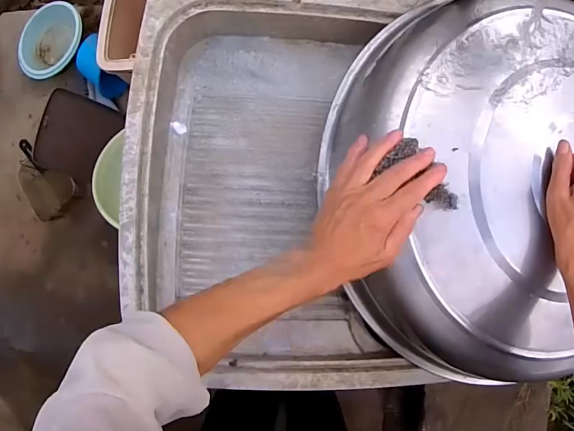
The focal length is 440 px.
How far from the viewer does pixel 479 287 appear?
0.418 m

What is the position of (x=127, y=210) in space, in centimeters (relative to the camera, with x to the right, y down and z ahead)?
(-20.3, -0.4, 52.6)

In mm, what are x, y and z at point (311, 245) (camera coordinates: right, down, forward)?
(23, 29, 422)

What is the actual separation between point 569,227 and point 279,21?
0.466 meters

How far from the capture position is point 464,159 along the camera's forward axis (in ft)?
1.350

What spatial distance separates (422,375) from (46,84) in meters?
1.565

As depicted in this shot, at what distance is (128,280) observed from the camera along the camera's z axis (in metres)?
0.528

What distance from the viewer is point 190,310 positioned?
35.9cm

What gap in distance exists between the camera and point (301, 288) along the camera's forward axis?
399 millimetres

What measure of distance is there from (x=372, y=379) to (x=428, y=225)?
0.242m

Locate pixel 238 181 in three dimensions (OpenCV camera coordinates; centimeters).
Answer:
(-6.6, -4.6, 59.8)

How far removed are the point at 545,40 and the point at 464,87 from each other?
5.10 inches

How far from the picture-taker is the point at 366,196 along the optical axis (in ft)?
1.305

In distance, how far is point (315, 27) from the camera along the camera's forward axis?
0.586 meters

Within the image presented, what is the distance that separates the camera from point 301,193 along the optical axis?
601mm

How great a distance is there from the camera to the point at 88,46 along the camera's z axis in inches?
46.49

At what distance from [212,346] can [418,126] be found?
28.7 centimetres
